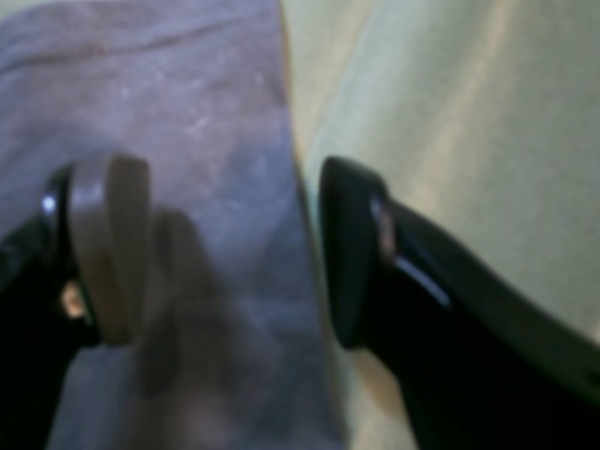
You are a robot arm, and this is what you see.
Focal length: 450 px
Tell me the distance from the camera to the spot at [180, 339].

12.2cm

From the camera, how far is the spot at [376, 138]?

13.2cm

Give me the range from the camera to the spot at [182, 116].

13.0cm

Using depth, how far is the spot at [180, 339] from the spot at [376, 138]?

7.8cm

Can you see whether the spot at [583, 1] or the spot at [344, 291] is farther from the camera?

the spot at [583, 1]

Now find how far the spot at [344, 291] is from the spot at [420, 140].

5.7cm

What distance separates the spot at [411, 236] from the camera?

8.3cm

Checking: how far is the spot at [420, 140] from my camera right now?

13.3cm

